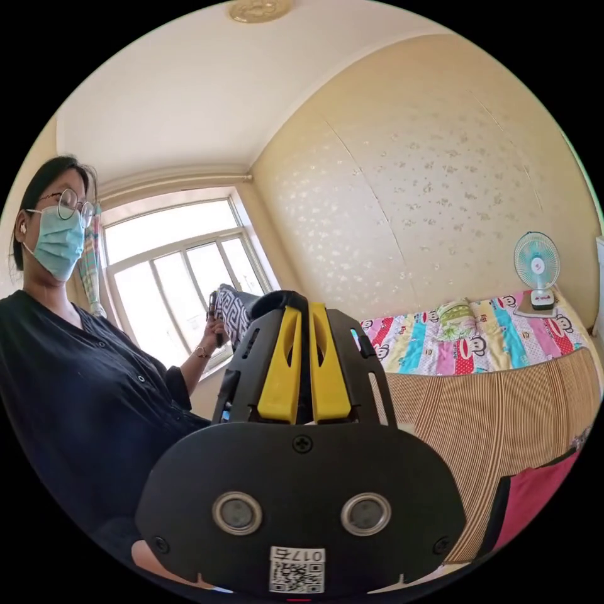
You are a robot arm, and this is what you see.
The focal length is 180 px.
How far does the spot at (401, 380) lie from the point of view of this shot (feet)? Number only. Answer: 3.1
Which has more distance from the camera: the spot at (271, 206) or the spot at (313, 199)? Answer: spot at (271, 206)
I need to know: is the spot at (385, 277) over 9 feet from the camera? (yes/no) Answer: No.
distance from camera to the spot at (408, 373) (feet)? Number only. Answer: 3.2
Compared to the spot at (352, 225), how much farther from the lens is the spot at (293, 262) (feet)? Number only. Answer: 2.6
